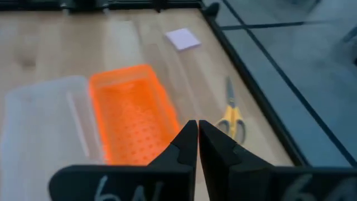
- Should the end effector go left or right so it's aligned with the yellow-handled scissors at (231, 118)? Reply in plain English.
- Easy: right.
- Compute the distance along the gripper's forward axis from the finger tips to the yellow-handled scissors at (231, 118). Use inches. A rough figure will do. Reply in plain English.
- Approx. 11 inches.
